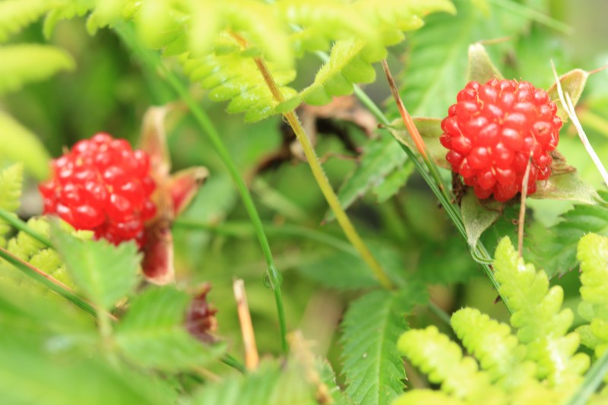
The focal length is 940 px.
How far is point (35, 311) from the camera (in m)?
0.089
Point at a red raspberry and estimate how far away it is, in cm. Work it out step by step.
Pixel: (501, 137)
Endpoints: (476, 194), (525, 82)
Span in the image = √((525 - 476)² + (194 - 82)²) = 122 px
Actual span ≈ 1.5 cm
Distance from the camera = focal length · actual span / span in the image = 940 · 1.5 / 122 = 11.6 cm
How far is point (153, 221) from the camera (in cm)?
14.6
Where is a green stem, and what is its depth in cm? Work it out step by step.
Pixel: (225, 159)
Endpoints: (129, 27), (286, 349)
Span in the image = √((286 - 129)² + (349 - 27)²) = 358 px
Actual span ≈ 5.2 cm
Distance from the camera = focal length · actual span / span in the image = 940 · 5.2 / 358 = 13.7 cm
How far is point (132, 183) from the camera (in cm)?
13.9
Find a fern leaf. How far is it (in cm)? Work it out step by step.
Pixel: (539, 318)
Endpoints: (500, 242), (574, 385)
Span in the image = √((574 - 500)² + (385 - 242)²) = 161 px
Actual span ≈ 1.7 cm
Distance from the camera = focal length · actual span / span in the image = 940 · 1.7 / 161 = 9.9 cm
